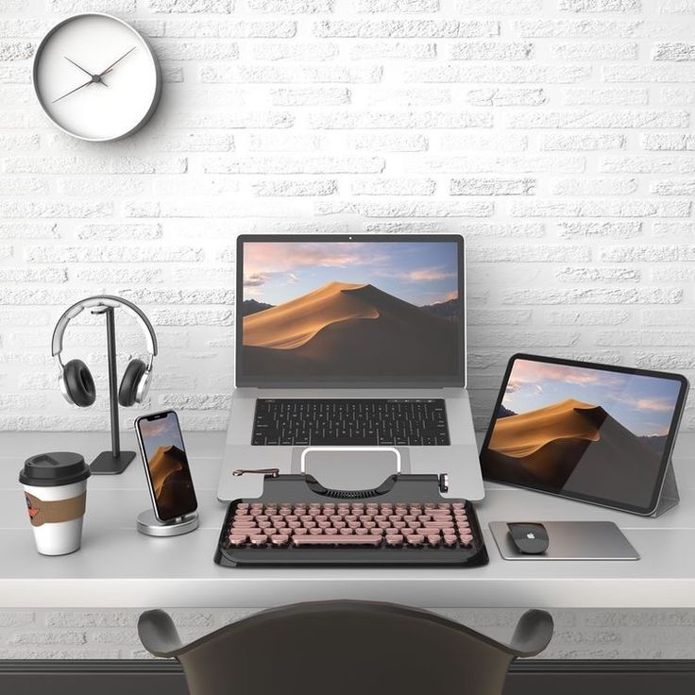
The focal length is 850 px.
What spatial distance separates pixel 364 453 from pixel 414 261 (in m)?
0.42

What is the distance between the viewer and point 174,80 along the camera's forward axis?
1.71 meters

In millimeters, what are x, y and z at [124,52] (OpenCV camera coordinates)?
(-442, -584, 1680)

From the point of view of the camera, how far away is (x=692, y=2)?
168 cm

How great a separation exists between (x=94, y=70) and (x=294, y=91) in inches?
15.7

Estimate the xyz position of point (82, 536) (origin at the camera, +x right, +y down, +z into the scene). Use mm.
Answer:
(-387, 276, 1238)

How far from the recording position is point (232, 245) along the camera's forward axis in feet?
5.81

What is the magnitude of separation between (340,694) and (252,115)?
3.93ft

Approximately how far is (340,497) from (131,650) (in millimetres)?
957

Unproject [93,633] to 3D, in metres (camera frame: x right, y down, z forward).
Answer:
(-0.60, 0.67, 1.99)

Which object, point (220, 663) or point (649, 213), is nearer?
point (220, 663)

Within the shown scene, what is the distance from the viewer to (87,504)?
54.0 inches

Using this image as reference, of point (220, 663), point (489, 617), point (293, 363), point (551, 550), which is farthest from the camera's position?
point (489, 617)

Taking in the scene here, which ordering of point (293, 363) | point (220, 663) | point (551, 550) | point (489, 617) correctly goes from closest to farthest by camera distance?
point (220, 663) → point (551, 550) → point (293, 363) → point (489, 617)

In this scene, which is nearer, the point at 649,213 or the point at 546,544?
the point at 546,544

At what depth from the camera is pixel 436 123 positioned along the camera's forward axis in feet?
5.65

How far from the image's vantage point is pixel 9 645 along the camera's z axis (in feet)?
6.53

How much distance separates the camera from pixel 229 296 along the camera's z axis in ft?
5.89

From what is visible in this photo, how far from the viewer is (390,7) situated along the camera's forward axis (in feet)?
5.53

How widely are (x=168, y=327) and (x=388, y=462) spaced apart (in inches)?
25.0

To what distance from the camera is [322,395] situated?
1.63 meters

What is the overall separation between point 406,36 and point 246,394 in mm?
780

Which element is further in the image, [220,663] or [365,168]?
[365,168]
